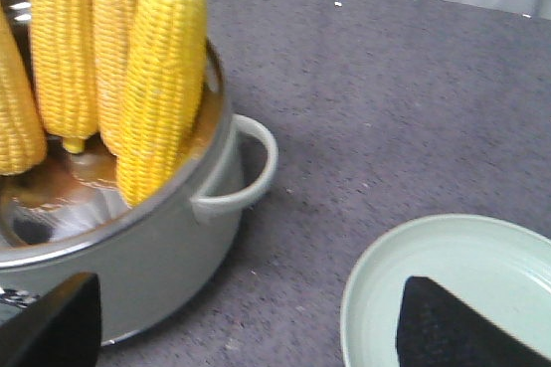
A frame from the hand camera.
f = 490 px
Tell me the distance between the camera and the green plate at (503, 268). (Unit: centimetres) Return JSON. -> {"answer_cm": 37.0}
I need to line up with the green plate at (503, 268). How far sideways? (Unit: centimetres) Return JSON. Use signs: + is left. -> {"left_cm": -18.7}
